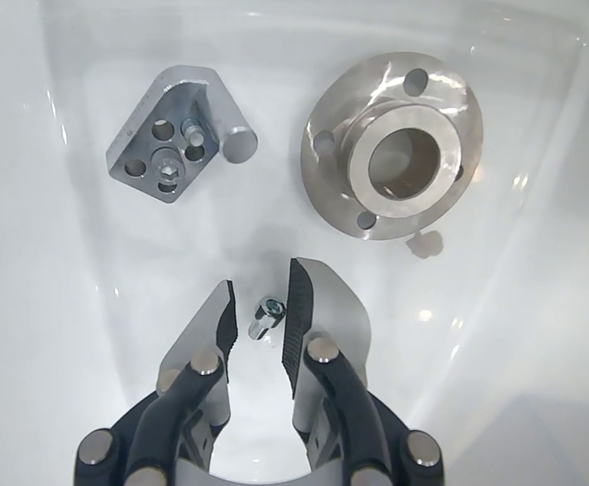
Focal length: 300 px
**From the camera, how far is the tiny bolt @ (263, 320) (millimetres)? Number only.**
135

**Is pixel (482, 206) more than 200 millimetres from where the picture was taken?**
no

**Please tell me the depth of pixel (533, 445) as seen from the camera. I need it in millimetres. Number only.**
177

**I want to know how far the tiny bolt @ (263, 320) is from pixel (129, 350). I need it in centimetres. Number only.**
8

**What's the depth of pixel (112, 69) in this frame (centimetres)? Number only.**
10

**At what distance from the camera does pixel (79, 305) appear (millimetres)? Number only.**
139

